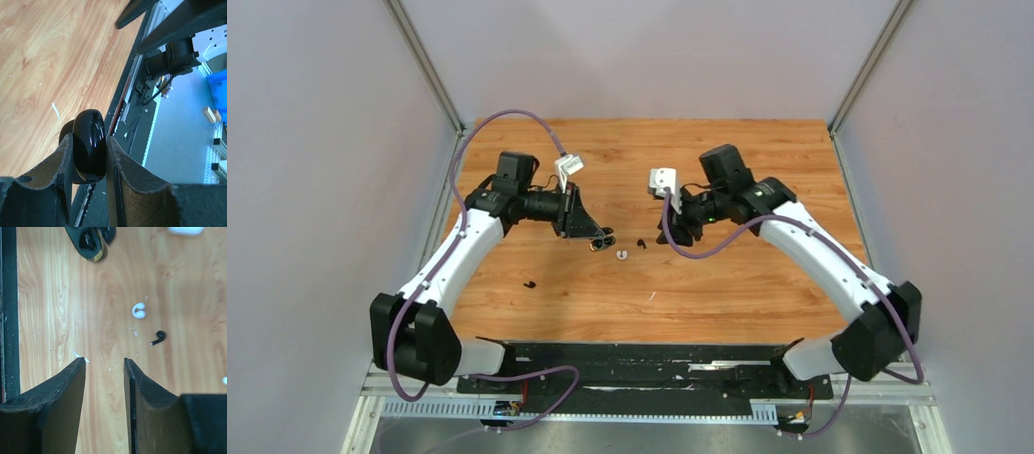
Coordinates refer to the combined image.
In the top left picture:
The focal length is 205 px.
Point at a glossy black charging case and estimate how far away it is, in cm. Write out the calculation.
Pixel: (89, 144)
Endpoints: (81, 112), (85, 183)
Size in the image = √((85 - 81)² + (183 - 112)²) = 71 px
True size ≈ 5.0 cm
Depth = focal length × true size / size in the image = 205 × 5.0 / 71 = 14.4 cm
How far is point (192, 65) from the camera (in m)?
0.498
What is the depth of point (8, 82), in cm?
33.4
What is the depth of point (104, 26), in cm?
50.9
